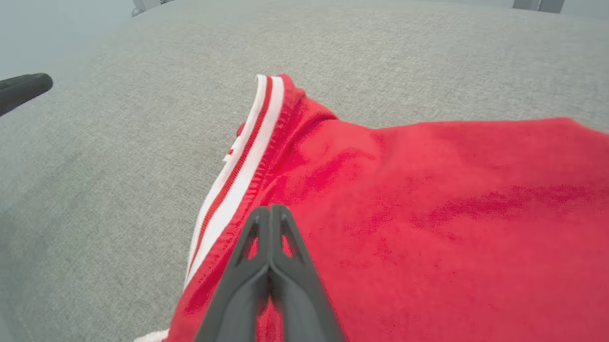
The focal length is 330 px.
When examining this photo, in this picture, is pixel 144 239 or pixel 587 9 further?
pixel 587 9

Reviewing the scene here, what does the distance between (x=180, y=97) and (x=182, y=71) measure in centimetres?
4.9

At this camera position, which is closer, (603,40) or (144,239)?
(144,239)

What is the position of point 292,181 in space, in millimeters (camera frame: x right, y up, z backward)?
(-6, -5, -157)

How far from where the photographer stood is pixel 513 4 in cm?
61.1

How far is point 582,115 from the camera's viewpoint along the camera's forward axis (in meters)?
0.205

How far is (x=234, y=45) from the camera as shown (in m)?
0.343

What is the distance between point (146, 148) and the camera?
0.242m

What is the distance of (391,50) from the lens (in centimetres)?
28.5

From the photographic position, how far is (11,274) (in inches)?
7.61

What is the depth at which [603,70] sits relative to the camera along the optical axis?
236 mm

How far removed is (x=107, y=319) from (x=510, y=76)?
0.945 ft

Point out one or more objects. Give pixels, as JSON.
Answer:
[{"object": "garment", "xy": [468, 216]}]

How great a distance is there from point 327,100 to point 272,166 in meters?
0.101

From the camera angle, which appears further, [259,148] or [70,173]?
[70,173]

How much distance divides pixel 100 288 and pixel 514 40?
13.37 inches

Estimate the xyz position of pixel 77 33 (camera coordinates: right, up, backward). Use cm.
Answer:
(-59.1, 36.4, -81.2)

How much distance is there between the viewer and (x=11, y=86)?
16.8 centimetres
